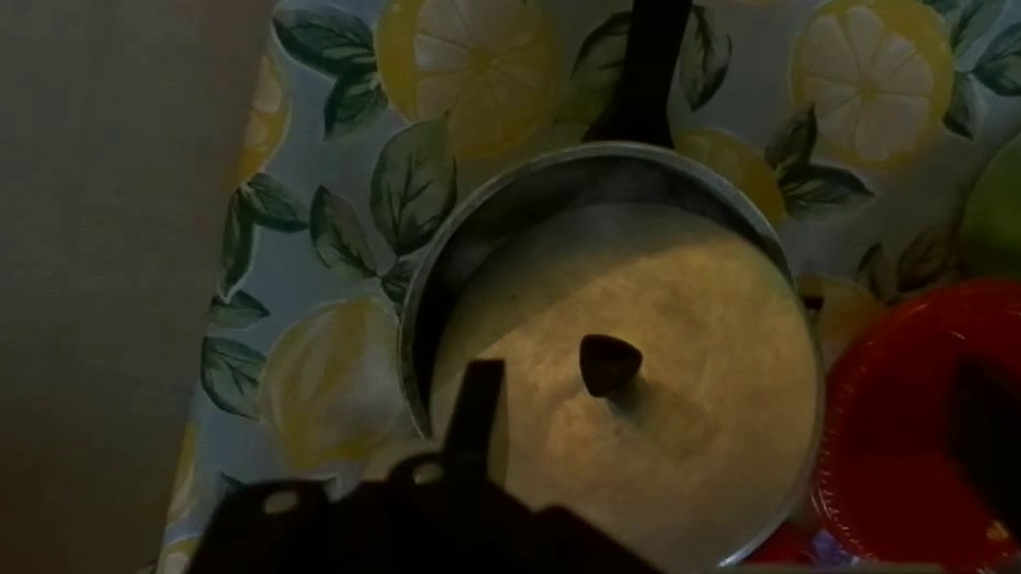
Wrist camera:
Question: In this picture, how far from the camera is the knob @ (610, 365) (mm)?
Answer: 281

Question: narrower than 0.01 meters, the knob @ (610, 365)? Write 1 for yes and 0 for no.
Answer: 0

